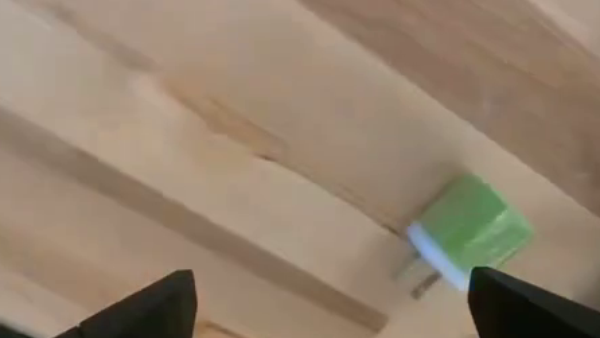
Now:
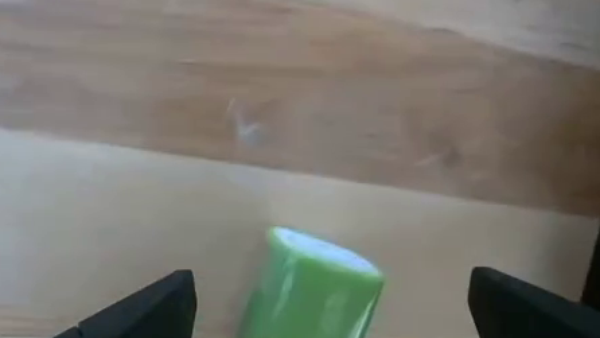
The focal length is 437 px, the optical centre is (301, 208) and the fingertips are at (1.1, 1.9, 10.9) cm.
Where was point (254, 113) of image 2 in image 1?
[499, 97]
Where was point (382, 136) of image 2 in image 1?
[565, 148]
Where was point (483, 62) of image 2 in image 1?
out of view
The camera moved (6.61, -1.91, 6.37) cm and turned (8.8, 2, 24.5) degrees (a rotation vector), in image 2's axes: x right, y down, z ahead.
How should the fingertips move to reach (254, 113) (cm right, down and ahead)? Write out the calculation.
In image 1: (499, 97)
Lens distortion: small
With the camera's turn undone = (499, 97) rotated by (-8.8, -2, -24.5) degrees = (428, 101)
Shift in x = 428 − 254 = 174 px
Pixels from centre = 428 − 301 = 127 px
Depth = (focal length × move right − pixels from centre × move ahead) / shift = (437 × 6.61 − 127 × 6.37) / 174 = (2888.57 − 808.99) / 174 = 2079.58 / 174 = 12.0 cm
Right of the camera = (x − centre x) × depth / focal length = (254 − 301) × 12.0 / 437 = -1.3 cm
Down from the camera = (y − centre y) × depth / focal length = (113 − 208) × 12.0 / 437 = -2.6 cm
From the fingertips = (right, down, depth) − fingertips = (-1.3, -2.6, 12.0) − (1.1, 1.9, 10.9) = (-2.4, -4.5, 1.1) cm
Between the fingers? no
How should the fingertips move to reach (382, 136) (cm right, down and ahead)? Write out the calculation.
In image 1: (565, 148)
Lens distortion: small
With the camera's turn undone = (565, 148) rotated by (-8.8, -2, -24.5) degrees = (506, 118)
Shift in x = 506 − 382 = 124 px
Pixels from centre = 506 − 301 = 205 px
Depth = (focal length × move right − pixels from centre × move ahead) / shift = (437 × 6.61 − 205 × 6.37) / 124 = (2888.57 − 1305.85) / 124 = 1582.72 / 124 = 12.8 cm
Right of the camera = (x − centre x) × depth / focal length = (382 − 301) × 12.8 / 437 = 2.4 cm
Down from the camera = (y − centre y) × depth / focal length = (136 − 208) × 12.8 / 437 = -2.1 cm
From the fingertips = (right, down, depth) − fingertips = (2.4, -2.1, 12.8) − (1.1, 1.9, 10.9) = (1.3, -4.0, 1.9) cm
Between the fingers? no
